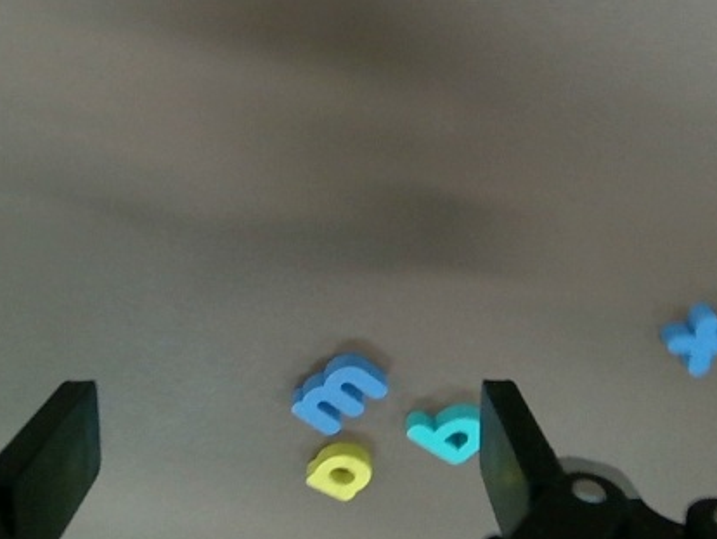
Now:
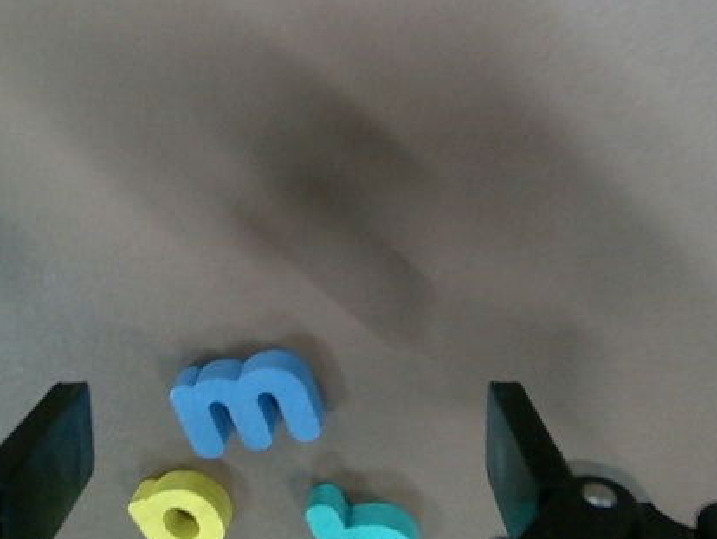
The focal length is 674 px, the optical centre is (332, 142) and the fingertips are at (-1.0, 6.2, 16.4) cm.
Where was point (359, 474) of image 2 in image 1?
[427, 397]
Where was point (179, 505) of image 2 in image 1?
[335, 466]
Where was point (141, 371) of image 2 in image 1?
[270, 405]
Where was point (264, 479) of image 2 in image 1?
[375, 427]
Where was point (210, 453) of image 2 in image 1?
[334, 430]
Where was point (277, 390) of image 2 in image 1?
[350, 379]
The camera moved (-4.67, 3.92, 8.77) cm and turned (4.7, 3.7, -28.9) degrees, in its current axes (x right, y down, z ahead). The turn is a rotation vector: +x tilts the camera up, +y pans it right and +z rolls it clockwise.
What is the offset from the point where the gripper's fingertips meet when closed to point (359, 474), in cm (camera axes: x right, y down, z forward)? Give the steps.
Same point in image 1: (427, 397)
Lens distortion: small
Corrected for the turn = (427, 397) rotated by (-4.7, -3.7, 28.9) degrees = (234, 464)
Shift in x = 234 − 359 = -125 px
Pixels from centre = 234 − 332 = -98 px
Depth = (focal length × move right − pixels from centre × move ahead) ÷ shift = (674 × (-4.67) − (-98) × 8.77) ÷ (-125) = (-3147.58 − (-859.46)) ÷ (-125) = -2288.12 ÷ (-125) = 18.3 cm
Right of the camera = (x − centre x) × depth ÷ focal length = (359 − 332) × 18.3 ÷ 674 = 0.7 cm
Down from the camera = (y − centre y) × depth ÷ focal length = (474 − 142) × 18.3 ÷ 674 = 9.0 cm
From the fingertips = (right, down, depth) − fingertips = (0.7, 9.0, 18.3) − (-1.0, 6.2, 16.4) = (1.7, 2.8, 1.9) cm
If I closed now, would that point be between the fingertips? no
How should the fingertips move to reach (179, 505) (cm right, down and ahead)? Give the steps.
Same point in image 1: (335, 466)
Lens distortion: small
Corrected for the turn = (335, 466) rotated by (-4.7, -3.7, 28.9) degrees = (113, 486)
Shift in x = 113 − 179 = -66 px
Pixels from centre = 113 − 332 = -219 px
Depth = (focal length × move right − pixels from centre × move ahead) ÷ shift = (674 × (-4.67) − (-219) × 8.77) ÷ (-66) = (-3147.58 − (-1920.63)) ÷ (-66) = -1226.95 ÷ (-66) = 18.6 cm
Right of the camera = (x − centre x) × depth ÷ focal length = (179 − 332) × 18.6 ÷ 674 = -4.2 cm
Down from the camera = (y − centre y) × depth ÷ focal length = (505 − 142) × 18.6 ÷ 674 = 10.0 cm
From the fingertips = (right, down, depth) − fingertips = (-4.2, 10.0, 18.6) − (-1.0, 6.2, 16.4) = (-3.2, 3.8, 2.2) cm
If I closed now, would that point be between the fingertips? no
